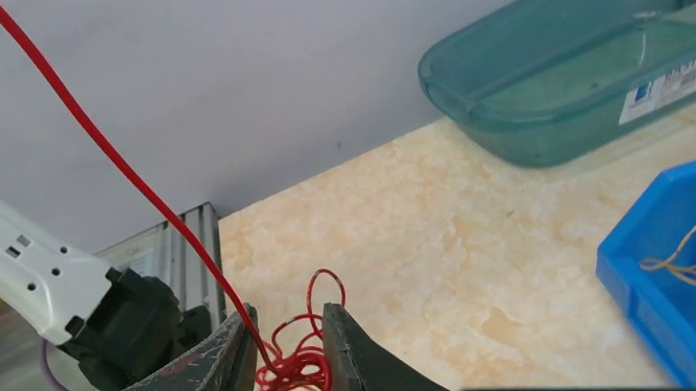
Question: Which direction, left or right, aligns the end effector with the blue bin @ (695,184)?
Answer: It's right for the blue bin @ (695,184).

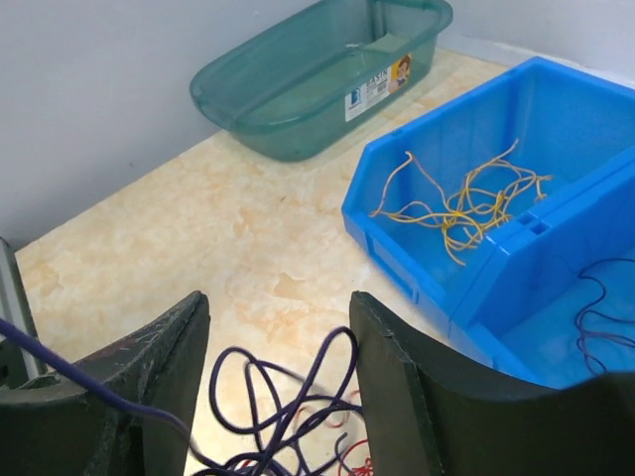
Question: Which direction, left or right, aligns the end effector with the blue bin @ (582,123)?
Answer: It's right for the blue bin @ (582,123).

